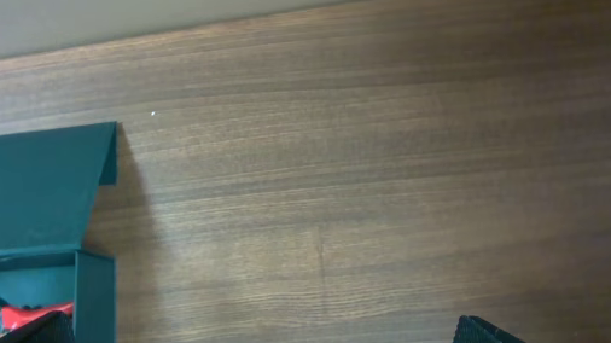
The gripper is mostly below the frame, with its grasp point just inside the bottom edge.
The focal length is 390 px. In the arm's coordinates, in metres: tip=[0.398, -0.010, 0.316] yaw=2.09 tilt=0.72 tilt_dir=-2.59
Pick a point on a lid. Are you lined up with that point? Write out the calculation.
Lid: at (4, 204)
Where the gripper would land if lowered vertically: (273, 313)
Offset right in the picture ≈ -0.276 m
Offset up in the picture ≈ 0.104 m
Picture right, in the arm's axes = (cos(yaw), sin(yaw)) = (cos(2.09), sin(2.09)) = (-0.496, 0.868)
Picture up, in the arm's axes = (-sin(yaw), cos(yaw)) = (-0.868, -0.496)
Move = offset right × picture right + offset up × picture up = -0.276 × (-0.496, 0.868) + 0.104 × (-0.868, -0.496) = (0.047, -0.291) m
Target = tip + move = (0.398, -0.010) + (0.047, -0.291) = (0.445, -0.301) m
Distance to move = √(0.047² + (-0.291)²) = 0.295 m
Lined up (within 0.02 m)? 0.295 ≥ 0.02, so no
